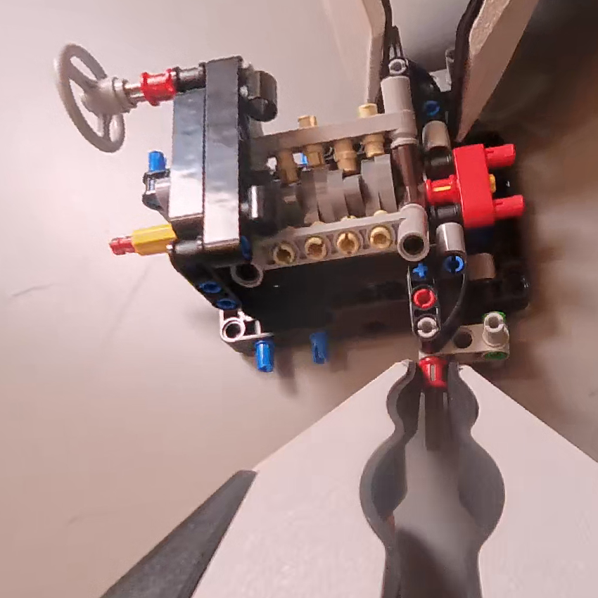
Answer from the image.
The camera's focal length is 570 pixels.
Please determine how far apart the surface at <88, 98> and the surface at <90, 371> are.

3.0 inches

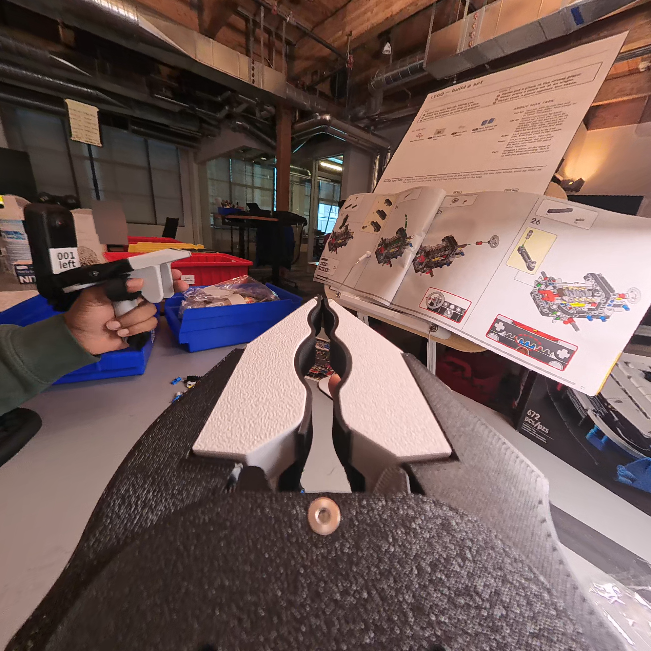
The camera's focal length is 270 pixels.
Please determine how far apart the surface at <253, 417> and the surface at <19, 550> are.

13.0 inches

